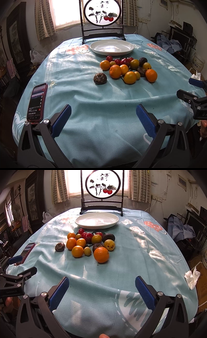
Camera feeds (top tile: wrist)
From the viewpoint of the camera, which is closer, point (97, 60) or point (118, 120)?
point (118, 120)

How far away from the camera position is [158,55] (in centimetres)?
37.0

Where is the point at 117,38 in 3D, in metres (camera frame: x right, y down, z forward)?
(0.129, -0.416, 0.668)

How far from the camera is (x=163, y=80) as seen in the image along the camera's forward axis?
24.1 cm

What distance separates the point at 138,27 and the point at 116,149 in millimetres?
1539

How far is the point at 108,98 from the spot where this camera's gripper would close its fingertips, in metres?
0.080

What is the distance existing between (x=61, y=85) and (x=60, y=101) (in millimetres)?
67

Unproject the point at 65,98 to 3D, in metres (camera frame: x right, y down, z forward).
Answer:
(-0.112, 0.049, 0.211)

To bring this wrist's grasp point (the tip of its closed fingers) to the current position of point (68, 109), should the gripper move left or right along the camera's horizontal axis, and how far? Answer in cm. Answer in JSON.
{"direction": "left", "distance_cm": 4.8}

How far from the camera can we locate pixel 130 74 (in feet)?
0.758

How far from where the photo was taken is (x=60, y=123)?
7.2 centimetres

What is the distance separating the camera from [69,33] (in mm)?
1027

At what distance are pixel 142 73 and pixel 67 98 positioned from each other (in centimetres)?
26.0

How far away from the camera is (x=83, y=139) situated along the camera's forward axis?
12.6 centimetres

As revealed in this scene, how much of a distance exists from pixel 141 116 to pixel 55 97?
0.237 meters

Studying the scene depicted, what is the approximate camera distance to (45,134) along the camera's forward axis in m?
0.043

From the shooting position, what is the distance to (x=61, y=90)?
0.229 metres

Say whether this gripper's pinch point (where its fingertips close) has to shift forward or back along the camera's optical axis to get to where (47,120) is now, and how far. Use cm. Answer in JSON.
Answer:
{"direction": "back", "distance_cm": 6.9}

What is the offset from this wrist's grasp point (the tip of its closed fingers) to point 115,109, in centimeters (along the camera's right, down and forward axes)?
(2.9, 2.9, 4.6)

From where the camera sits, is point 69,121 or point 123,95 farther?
point 123,95

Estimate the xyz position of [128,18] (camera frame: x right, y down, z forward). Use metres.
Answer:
(0.348, -0.899, 0.819)

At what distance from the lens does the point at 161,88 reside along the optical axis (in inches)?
8.48

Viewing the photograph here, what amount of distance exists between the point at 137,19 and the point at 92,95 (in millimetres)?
1283

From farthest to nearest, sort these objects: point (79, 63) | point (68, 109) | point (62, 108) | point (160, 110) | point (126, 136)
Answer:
point (79, 63), point (62, 108), point (160, 110), point (126, 136), point (68, 109)

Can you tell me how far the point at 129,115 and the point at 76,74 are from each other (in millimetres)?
230

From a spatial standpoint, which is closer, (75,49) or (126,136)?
(126,136)

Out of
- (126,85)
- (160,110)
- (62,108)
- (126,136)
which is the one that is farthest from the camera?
(126,85)
